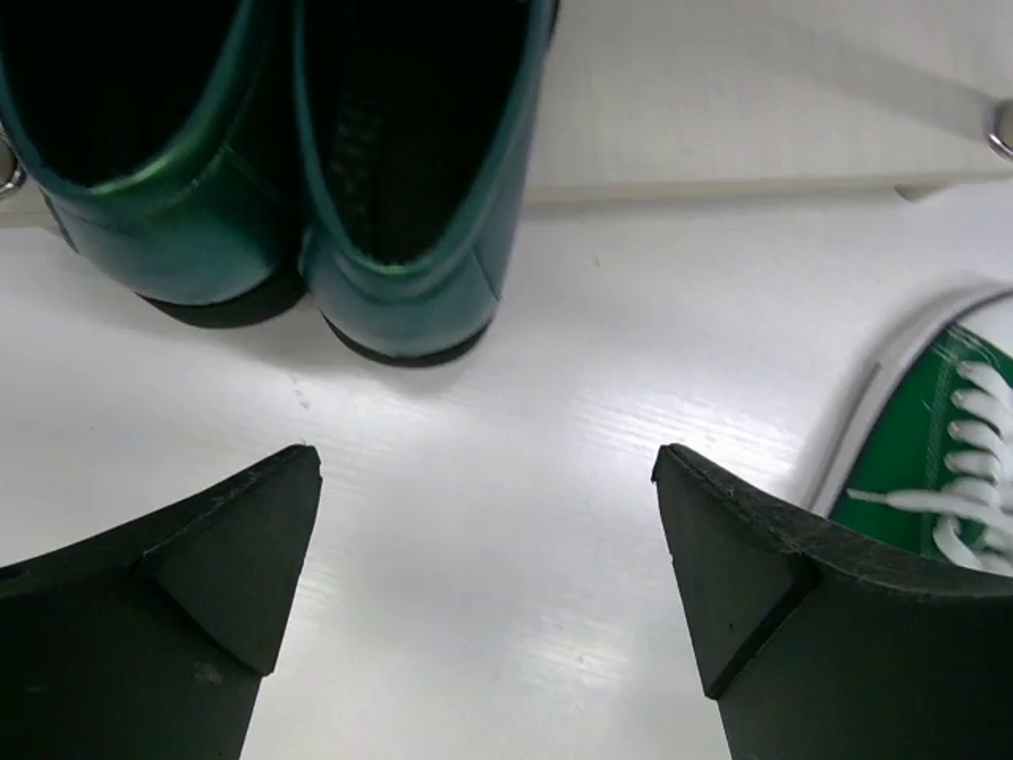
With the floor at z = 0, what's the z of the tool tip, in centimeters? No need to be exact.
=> 17 centimetres
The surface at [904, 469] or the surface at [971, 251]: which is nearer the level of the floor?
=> the surface at [971, 251]
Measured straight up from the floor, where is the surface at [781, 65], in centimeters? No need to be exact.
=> 6 centimetres
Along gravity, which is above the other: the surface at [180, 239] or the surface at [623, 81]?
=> the surface at [180, 239]
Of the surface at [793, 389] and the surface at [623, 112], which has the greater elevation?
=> the surface at [623, 112]
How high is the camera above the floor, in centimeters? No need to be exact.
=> 32 centimetres
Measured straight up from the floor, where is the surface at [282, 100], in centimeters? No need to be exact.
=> 15 centimetres
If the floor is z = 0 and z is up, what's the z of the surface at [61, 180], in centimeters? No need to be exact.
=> 17 centimetres
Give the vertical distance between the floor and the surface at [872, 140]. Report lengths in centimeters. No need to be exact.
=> 6 centimetres
